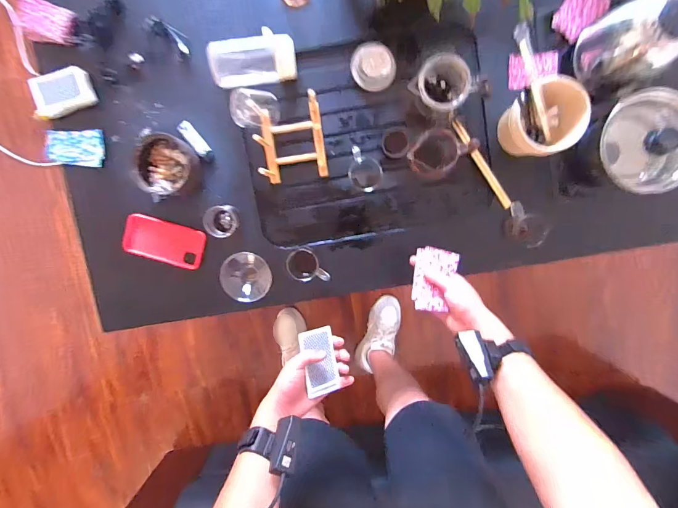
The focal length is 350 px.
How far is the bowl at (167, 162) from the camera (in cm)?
65.8
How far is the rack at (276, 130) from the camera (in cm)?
63.8
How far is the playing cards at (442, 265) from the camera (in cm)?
57.7
